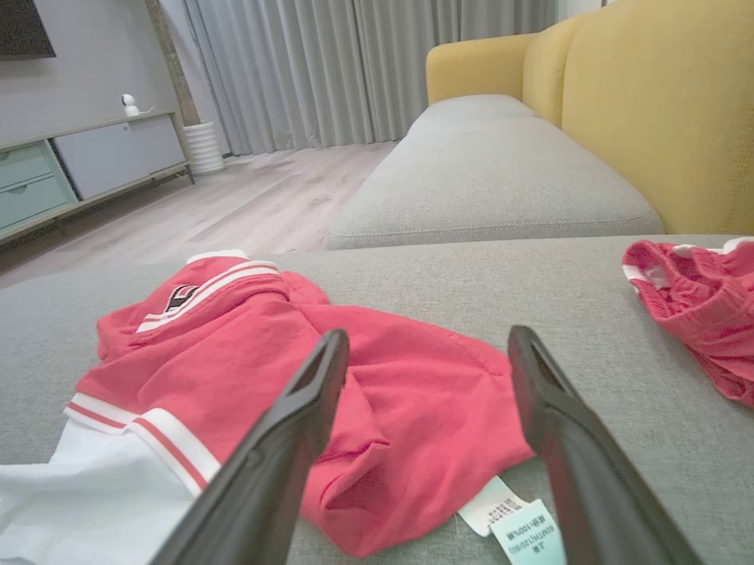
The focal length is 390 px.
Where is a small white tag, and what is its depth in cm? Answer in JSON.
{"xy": [495, 503], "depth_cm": 17.8}
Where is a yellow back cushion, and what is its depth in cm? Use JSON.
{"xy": [747, 93], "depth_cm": 44.7}
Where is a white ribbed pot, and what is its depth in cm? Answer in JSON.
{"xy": [206, 159], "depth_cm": 305.2}
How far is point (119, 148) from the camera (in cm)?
220.5
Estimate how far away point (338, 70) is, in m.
3.349
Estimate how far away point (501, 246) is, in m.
0.431
